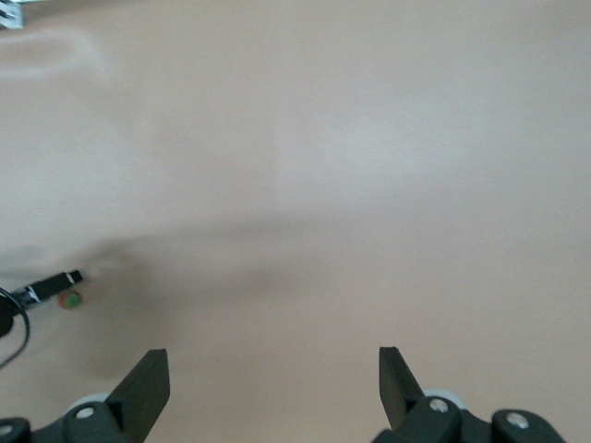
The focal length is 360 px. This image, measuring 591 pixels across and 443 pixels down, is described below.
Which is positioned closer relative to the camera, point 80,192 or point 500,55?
point 500,55

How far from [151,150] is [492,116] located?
568 mm

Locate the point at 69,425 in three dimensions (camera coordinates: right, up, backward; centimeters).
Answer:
(-6.3, -5.6, -9.8)

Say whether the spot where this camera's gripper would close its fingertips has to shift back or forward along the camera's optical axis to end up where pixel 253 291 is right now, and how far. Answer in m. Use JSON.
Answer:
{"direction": "forward", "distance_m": 0.470}

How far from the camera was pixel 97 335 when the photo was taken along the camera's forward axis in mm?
662

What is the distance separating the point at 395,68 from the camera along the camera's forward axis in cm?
56.9

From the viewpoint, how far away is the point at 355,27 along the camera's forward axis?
56.5 centimetres

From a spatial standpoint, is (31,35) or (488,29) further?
(31,35)

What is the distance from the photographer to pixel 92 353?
666 millimetres

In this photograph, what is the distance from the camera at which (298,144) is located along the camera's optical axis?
598mm

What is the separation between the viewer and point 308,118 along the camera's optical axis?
0.590 metres

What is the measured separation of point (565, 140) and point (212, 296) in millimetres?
641

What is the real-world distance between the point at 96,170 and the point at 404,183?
1.746 ft

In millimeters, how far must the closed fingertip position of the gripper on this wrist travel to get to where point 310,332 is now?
494

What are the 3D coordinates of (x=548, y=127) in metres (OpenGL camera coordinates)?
(0.400, 0.152, -0.564)

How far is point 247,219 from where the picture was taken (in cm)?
62.0

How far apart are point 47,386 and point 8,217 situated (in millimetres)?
329

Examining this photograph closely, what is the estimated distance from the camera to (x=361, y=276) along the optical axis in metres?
0.619

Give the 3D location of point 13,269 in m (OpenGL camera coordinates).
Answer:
(-0.526, -0.085, -0.654)

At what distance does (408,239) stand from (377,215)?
67 millimetres

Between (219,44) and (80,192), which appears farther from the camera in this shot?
(80,192)

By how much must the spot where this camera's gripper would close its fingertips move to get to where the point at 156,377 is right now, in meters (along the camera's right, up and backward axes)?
(-0.044, 0.000, 0.027)

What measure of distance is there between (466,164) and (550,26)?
23.8 centimetres

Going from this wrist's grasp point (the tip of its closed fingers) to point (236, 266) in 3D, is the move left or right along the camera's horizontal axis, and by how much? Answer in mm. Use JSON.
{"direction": "left", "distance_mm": 97}

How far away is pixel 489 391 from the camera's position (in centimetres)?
62.8
